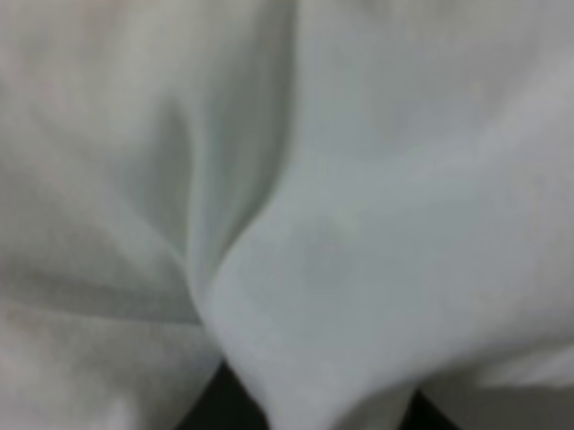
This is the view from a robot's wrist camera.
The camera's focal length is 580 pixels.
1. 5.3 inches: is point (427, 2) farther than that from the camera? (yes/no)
no
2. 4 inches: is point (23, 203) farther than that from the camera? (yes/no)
yes
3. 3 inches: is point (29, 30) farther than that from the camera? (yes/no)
yes
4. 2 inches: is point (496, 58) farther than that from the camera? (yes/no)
yes
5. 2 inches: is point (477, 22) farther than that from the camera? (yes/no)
yes
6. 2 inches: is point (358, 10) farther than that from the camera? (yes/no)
yes
